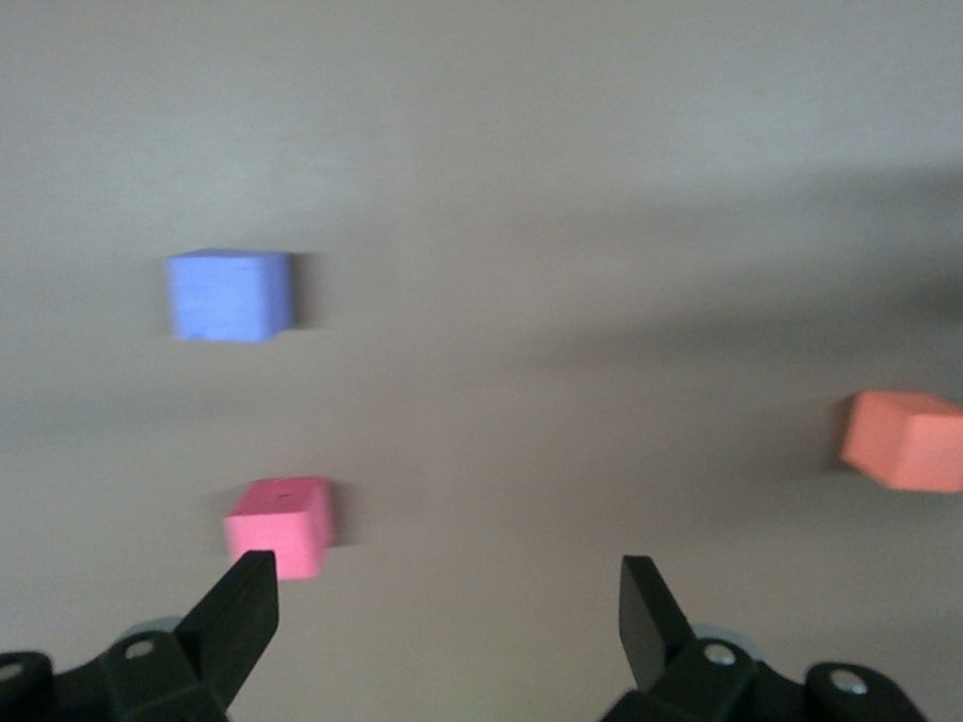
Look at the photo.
Moving forward 20 inches along where it's aimed, does the hand stay short of the purple-blue block at (229, 294)?
No.
How far is it from the fingertips to the pinkish-red block at (282, 515)?
Measured from the fingertips, the pinkish-red block at (282, 515) is 12.7 inches away.
how far is the orange block at (905, 436) in front of gripper along the direction its pointing
Projected onto the approach axis, the distance from the fingertips to the orange block at (905, 436) comes to 11.3 inches.
The gripper must shift which way to line up with the purple-blue block at (229, 294), left or right?
Relative to the end effector, the purple-blue block at (229, 294) falls on the left.
To get my fingers lined up with the orange block at (905, 436), which way and how far do I move sideways?
I need to move sideways to line up with the orange block at (905, 436), and the move is 13.3 inches right.
